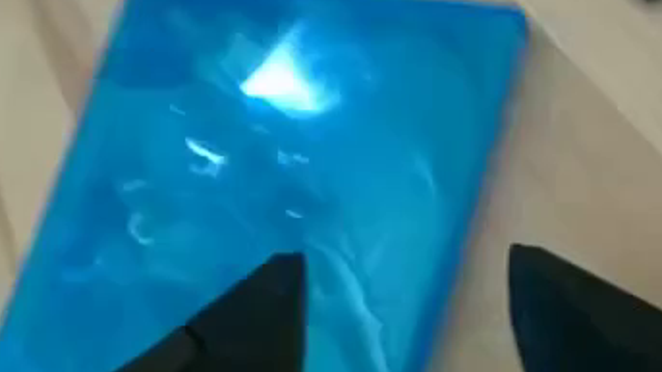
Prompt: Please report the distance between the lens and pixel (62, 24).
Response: 24.6 centimeters

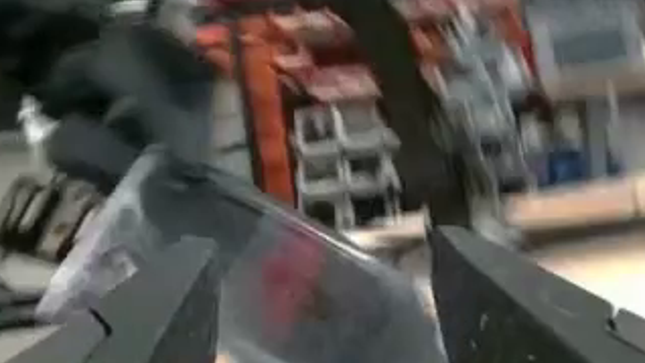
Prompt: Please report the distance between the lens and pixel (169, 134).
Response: 25.8 centimeters

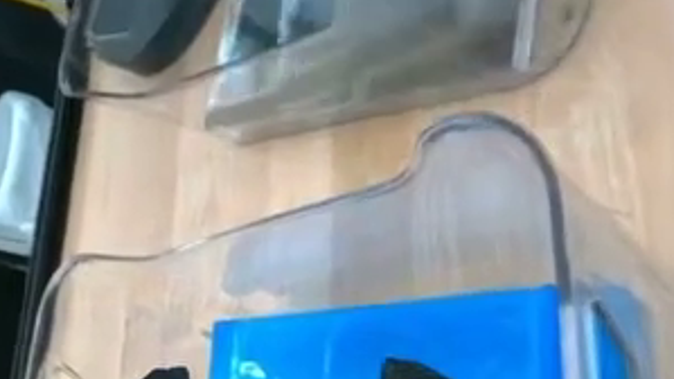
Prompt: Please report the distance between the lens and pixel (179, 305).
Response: 43.3 centimeters

